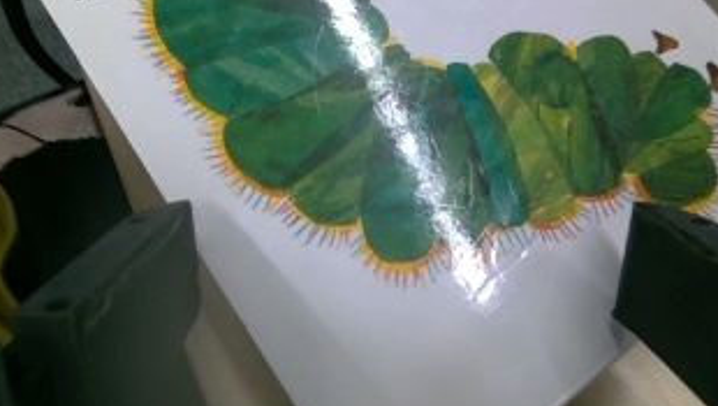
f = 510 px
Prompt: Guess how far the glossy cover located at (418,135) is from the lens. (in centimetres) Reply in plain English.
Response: Along the camera's viewing axis, the glossy cover located at (418,135) is 10.5 centimeters out.

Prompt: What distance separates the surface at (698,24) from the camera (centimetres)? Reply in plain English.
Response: Judging by eye, the surface at (698,24) is 11.8 centimeters from the camera.

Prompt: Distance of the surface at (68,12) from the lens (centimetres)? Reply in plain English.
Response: Measured from the camera, the surface at (68,12) is 11.4 centimeters away.

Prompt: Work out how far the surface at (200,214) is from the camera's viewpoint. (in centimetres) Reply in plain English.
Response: The distance between the lens and the surface at (200,214) is 10.2 centimeters.

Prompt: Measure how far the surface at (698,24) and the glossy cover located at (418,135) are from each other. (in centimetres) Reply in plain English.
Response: Straight-line distance, the surface at (698,24) to the glossy cover located at (418,135): 7.6 centimeters.

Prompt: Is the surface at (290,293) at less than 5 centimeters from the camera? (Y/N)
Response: N

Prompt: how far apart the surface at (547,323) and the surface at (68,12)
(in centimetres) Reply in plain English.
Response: The real-world distance between the surface at (547,323) and the surface at (68,12) is approximately 12.3 centimeters.

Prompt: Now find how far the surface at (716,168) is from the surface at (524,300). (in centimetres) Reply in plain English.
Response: The estimated distance from the surface at (716,168) to the surface at (524,300) is 5.2 centimeters.

